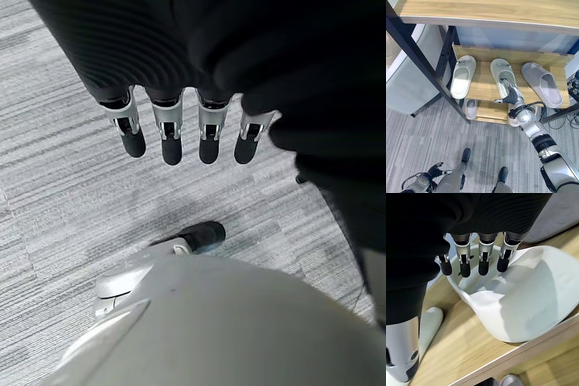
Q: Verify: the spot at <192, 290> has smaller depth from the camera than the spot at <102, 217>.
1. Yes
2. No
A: 1
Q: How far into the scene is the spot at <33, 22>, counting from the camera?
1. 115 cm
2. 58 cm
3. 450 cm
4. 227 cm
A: 2
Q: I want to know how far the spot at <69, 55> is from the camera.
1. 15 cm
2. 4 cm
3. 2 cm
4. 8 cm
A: 4
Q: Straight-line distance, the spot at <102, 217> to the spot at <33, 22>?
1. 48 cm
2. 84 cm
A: 1
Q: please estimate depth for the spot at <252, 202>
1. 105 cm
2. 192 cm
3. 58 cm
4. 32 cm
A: 3
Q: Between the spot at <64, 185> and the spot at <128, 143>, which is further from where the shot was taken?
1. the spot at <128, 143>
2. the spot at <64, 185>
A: 2
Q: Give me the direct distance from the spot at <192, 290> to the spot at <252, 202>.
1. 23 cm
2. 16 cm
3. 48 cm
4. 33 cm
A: 3
